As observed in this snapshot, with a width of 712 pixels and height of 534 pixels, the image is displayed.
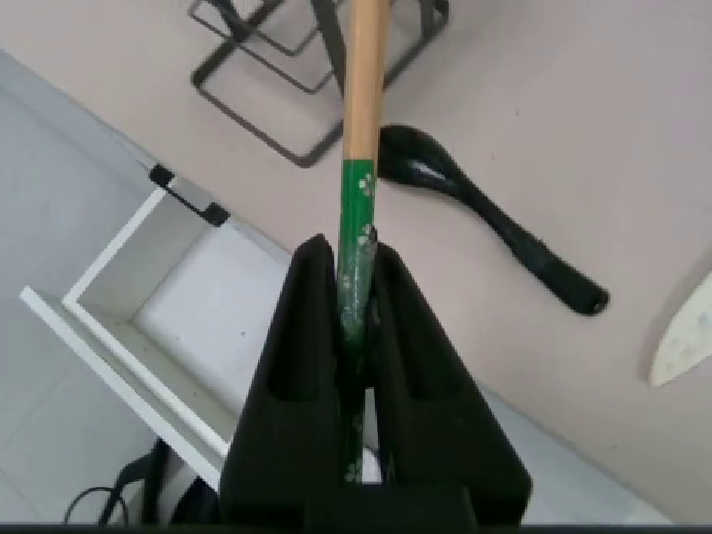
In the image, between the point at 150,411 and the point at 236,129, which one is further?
the point at 150,411

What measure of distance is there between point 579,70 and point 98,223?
116.3cm

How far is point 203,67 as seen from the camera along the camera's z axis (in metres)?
0.34

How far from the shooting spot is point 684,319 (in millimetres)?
261

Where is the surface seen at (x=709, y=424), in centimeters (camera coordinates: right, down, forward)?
(17.4, 7.8, 25.2)

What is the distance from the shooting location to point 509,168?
304 mm

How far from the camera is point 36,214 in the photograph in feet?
3.95

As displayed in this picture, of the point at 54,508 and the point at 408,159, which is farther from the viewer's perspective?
the point at 54,508

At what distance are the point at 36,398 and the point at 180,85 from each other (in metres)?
1.14

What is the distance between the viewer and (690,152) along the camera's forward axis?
29.8 cm

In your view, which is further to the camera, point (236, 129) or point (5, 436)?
point (5, 436)

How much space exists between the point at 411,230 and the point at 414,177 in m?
0.03

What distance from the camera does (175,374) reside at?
0.66 metres

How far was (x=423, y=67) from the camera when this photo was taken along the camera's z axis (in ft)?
1.10

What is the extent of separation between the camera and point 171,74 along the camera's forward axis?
35.3 cm

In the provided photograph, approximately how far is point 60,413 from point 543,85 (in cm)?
126.3

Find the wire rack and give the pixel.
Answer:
[284, 74]

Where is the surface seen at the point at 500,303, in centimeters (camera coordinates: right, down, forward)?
(8.0, 2.1, 27.8)
